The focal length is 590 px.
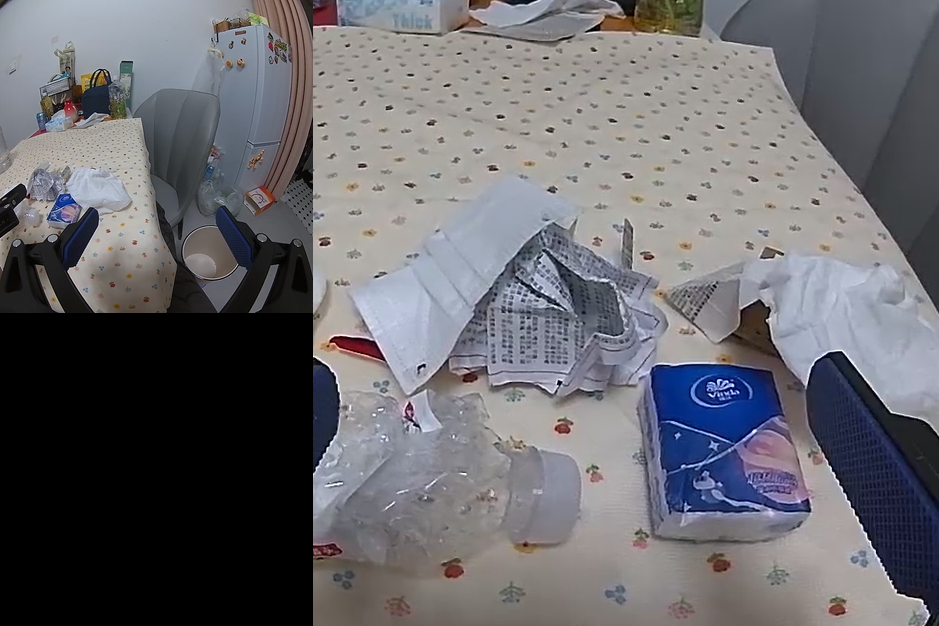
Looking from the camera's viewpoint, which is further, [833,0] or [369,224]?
[833,0]

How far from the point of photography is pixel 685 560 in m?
0.193

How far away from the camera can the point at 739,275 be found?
258 mm

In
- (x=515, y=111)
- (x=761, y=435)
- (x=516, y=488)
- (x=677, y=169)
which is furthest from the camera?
(x=515, y=111)

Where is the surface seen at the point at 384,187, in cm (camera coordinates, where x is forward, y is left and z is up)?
(33.4, 14.7, 7.3)

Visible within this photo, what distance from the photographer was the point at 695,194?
375mm

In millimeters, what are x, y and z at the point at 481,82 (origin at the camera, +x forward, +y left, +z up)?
(481, 127, 202)

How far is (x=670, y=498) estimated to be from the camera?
189 mm

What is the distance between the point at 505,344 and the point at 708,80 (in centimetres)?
42.0

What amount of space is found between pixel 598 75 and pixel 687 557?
1.467ft

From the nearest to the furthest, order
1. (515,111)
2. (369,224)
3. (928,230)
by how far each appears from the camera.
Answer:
(369,224)
(515,111)
(928,230)

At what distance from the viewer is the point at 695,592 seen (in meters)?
0.184

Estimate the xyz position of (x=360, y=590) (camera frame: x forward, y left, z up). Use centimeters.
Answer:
(16.4, 8.2, -9.5)

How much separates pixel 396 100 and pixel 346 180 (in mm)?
128

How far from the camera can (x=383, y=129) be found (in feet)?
1.293

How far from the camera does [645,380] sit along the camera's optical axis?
9.49 inches

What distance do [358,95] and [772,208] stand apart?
34.3 cm

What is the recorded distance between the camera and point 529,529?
187mm

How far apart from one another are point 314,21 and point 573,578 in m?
0.723

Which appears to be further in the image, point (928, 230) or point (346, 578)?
point (928, 230)

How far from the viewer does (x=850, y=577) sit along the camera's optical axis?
0.190 meters

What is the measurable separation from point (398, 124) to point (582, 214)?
0.175 metres

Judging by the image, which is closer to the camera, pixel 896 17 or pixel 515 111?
pixel 515 111
